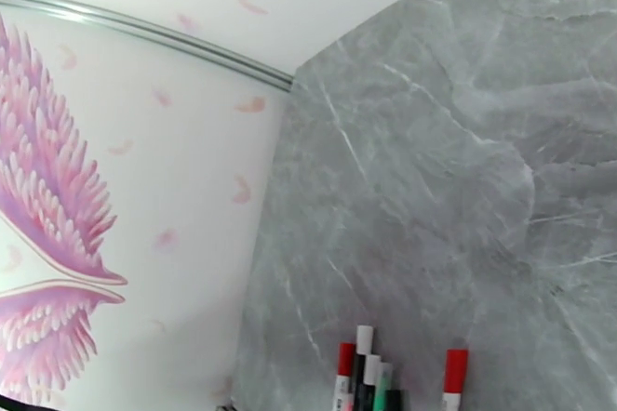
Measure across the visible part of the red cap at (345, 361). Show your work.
True span ≈ 3.9 cm
Endpoints: (344, 376), (348, 342)
Span in the image = √((348 − 344)² + (376 − 342)²) = 34 px
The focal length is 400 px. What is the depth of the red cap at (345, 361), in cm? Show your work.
Depth = focal length × true span ÷ span in the image = 400 × 3.9 ÷ 34 = 45.9 cm
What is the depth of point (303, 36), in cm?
67.0
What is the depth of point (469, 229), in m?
0.35
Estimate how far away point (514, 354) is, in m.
0.28
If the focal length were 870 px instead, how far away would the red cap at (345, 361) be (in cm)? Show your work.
Depth = focal length × true span ÷ span in the image = 870 × 3.9 ÷ 34 = 99.8 cm
